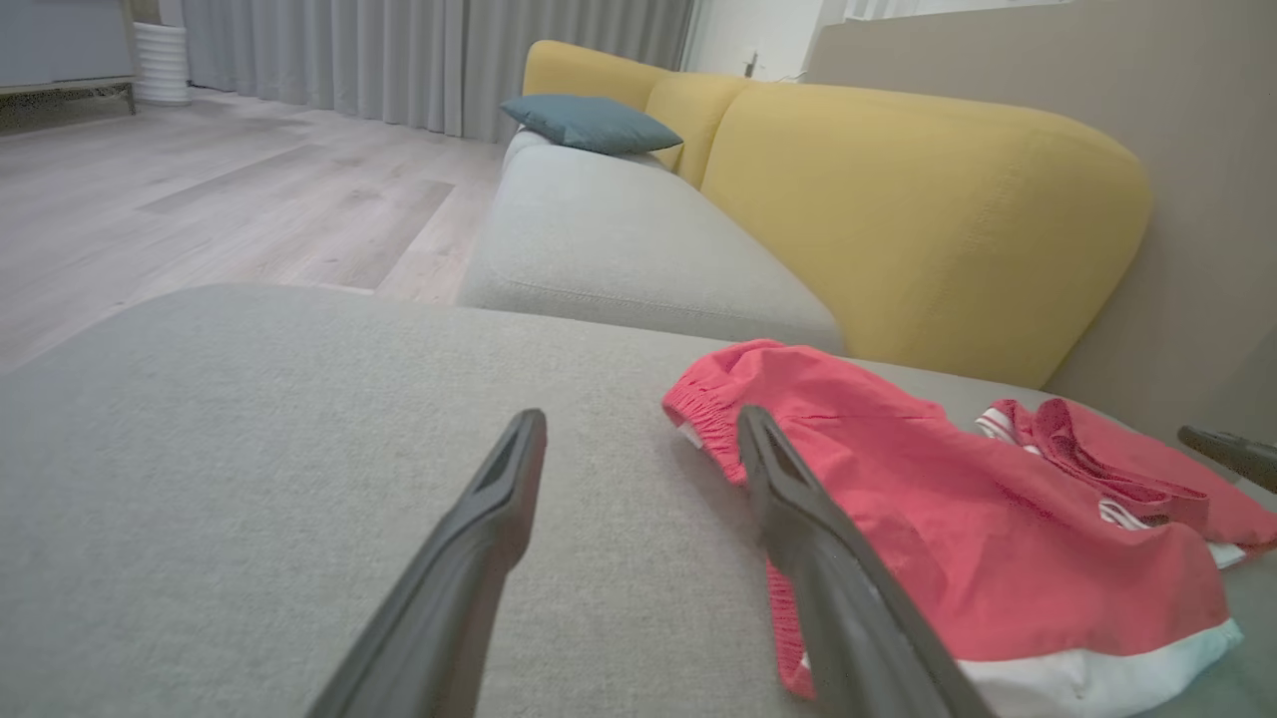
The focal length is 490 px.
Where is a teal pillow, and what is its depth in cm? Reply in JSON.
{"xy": [587, 123], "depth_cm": 157.9}
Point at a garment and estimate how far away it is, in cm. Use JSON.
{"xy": [1070, 604], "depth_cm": 25.2}
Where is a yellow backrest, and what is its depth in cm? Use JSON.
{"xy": [951, 210], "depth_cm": 63.5}
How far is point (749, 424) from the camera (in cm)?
10.0
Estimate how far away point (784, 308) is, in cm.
72.1
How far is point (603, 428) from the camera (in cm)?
31.2
